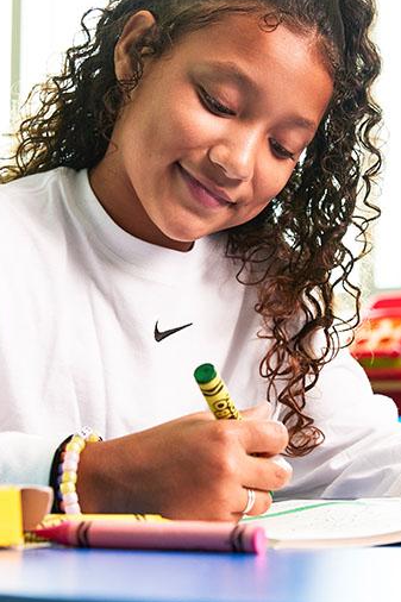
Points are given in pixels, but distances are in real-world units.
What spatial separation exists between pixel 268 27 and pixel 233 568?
0.82m

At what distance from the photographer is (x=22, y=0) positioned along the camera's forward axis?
4.57 meters

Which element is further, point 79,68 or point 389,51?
point 389,51

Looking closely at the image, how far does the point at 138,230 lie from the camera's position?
1.30m

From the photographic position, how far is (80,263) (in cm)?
128

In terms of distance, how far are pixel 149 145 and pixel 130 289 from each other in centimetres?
14

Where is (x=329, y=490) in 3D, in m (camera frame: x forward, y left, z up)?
(1.26, -0.12, -0.18)

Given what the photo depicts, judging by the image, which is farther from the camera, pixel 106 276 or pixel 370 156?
pixel 370 156

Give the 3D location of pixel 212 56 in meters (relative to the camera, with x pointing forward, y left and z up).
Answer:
(1.23, -0.01, 0.23)

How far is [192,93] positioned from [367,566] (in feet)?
2.63

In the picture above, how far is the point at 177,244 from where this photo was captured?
1328 mm

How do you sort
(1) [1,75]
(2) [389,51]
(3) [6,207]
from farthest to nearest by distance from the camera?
(1) [1,75], (2) [389,51], (3) [6,207]

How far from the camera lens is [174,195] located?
1.25 metres

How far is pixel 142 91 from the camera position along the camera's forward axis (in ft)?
4.30

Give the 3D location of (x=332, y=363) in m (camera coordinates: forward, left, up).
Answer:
(1.39, -0.14, -0.07)

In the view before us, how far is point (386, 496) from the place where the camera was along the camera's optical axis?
46.5 inches

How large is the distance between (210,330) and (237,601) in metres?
0.96

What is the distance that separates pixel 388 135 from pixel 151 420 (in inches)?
82.7

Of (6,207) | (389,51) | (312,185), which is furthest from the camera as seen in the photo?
(389,51)

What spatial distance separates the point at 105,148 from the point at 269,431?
0.70m

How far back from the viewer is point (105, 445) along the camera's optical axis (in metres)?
0.77

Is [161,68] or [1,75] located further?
[1,75]

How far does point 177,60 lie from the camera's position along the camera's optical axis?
1.27m
